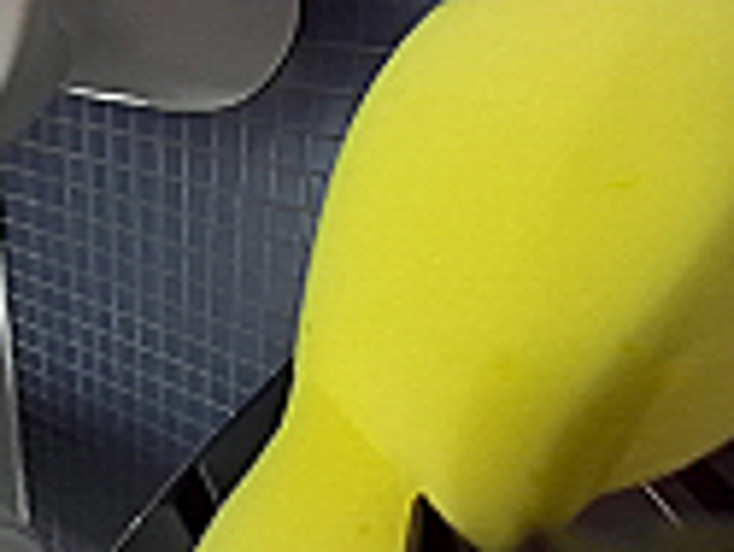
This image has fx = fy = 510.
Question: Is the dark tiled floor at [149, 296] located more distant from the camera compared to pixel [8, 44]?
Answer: Yes

